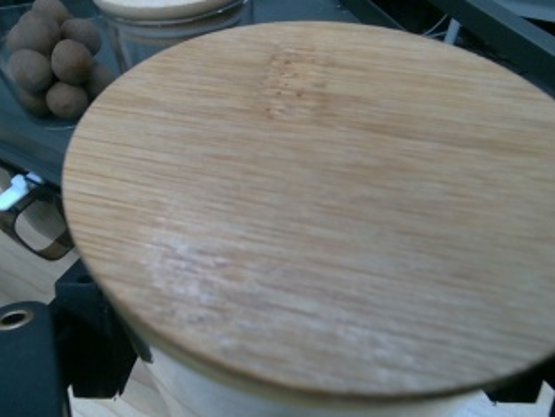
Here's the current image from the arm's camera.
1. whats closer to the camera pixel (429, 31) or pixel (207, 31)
pixel (207, 31)
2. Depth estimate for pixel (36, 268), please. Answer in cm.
30.5 cm
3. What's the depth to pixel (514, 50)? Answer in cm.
18.5 cm
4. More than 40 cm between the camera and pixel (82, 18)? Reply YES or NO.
NO
